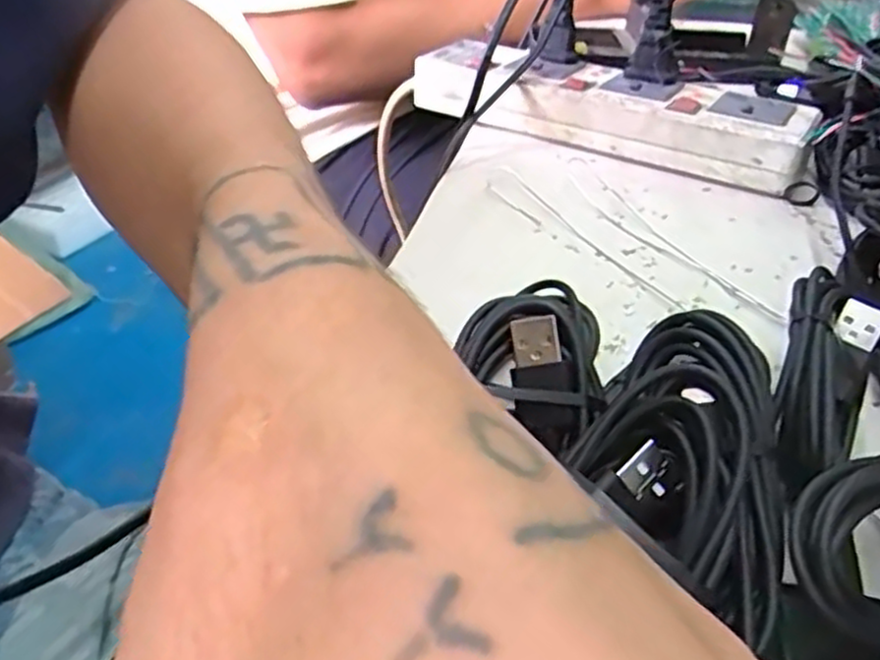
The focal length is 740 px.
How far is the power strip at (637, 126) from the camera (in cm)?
40.0
